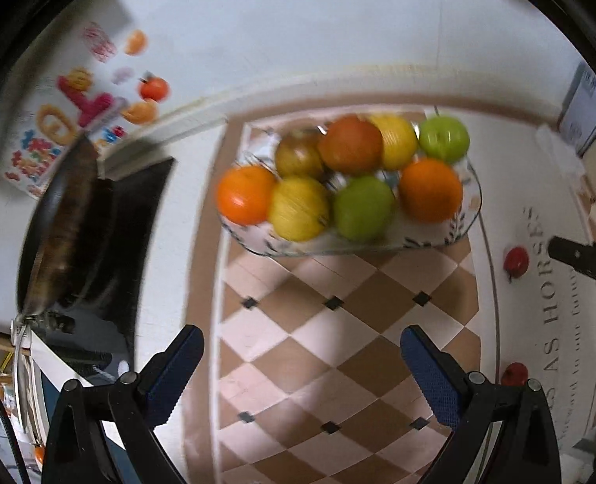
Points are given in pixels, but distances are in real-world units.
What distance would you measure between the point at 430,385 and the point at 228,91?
42.0 centimetres

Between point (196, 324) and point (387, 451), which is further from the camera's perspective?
point (196, 324)

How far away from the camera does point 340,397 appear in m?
0.180

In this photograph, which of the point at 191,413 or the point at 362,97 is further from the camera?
the point at 362,97

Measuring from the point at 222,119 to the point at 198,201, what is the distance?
0.165 meters

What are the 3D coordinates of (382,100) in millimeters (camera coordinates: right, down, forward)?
(124, -212, 296)

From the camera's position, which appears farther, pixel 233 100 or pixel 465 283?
pixel 233 100

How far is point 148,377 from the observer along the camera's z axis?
62 mm

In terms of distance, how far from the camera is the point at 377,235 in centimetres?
18.9

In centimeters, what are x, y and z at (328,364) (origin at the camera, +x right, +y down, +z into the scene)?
(2.7, 10.9, 19.4)

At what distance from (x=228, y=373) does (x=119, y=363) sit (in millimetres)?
190

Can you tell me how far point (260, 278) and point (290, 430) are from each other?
15.7cm

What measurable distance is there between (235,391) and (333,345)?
11.1cm

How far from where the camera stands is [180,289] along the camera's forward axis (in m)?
0.259

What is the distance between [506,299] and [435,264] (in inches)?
3.63

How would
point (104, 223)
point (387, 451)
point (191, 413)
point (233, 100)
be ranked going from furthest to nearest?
point (233, 100)
point (104, 223)
point (191, 413)
point (387, 451)

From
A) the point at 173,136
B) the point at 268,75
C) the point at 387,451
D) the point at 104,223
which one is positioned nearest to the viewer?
the point at 387,451

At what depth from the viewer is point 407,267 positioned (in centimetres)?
20.8

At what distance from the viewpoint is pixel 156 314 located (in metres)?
0.256

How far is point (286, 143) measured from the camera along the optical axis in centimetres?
21.6

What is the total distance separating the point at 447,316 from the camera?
18.3 cm

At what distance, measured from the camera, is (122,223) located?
0.330 meters

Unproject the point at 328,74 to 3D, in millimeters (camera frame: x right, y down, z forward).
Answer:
(43, -245, 286)
